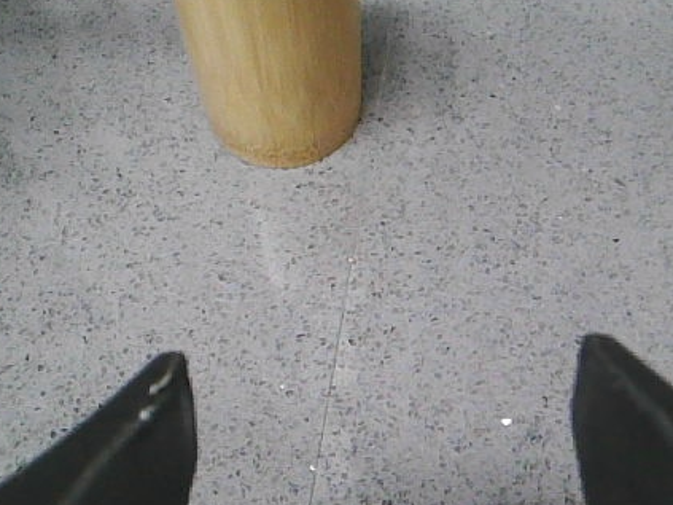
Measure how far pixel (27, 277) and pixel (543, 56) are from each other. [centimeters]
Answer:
28.0 cm
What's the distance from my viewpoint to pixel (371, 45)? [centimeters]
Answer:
42.1 cm
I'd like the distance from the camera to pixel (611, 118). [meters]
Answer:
0.391 m
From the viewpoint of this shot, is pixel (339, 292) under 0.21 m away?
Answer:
no
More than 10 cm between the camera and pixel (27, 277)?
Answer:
yes
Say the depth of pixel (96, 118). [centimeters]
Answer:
40.2 cm
